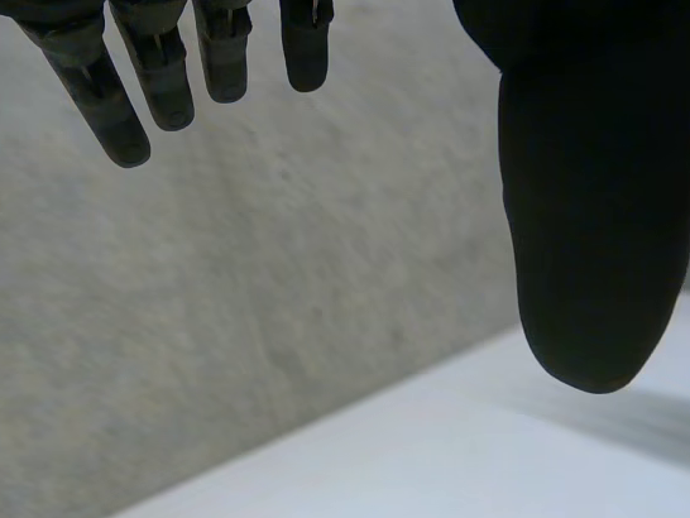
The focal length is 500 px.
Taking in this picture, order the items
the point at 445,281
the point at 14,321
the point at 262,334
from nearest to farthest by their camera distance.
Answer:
the point at 14,321, the point at 262,334, the point at 445,281

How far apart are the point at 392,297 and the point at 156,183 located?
0.379m

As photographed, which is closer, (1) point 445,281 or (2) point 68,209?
(2) point 68,209

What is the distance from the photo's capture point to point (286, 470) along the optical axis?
58.5 cm

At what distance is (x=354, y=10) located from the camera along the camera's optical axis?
0.758 meters

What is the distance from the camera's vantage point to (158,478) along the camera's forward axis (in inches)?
24.15

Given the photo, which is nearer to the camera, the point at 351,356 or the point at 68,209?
the point at 68,209

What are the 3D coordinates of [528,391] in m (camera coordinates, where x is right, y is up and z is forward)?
(0.227, -0.164, 0.617)

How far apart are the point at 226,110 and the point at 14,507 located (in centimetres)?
55.2

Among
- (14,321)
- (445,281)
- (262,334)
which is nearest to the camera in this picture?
(14,321)

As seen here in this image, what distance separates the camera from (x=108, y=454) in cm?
59.0

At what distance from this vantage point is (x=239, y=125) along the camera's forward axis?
676mm

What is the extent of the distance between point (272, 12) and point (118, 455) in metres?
0.629

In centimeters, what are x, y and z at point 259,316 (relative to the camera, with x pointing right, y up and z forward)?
(-11.8, -7.9, 67.9)

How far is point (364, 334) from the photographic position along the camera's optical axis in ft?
2.454

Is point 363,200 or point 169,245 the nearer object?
point 169,245

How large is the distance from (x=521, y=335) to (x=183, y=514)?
0.576 meters

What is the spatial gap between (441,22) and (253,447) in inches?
28.49

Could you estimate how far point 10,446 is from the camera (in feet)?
1.790

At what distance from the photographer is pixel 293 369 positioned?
0.697 m

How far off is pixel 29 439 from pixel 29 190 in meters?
0.292

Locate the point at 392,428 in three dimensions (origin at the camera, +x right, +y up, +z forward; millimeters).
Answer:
(59, -214, 618)

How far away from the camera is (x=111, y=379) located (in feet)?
1.952
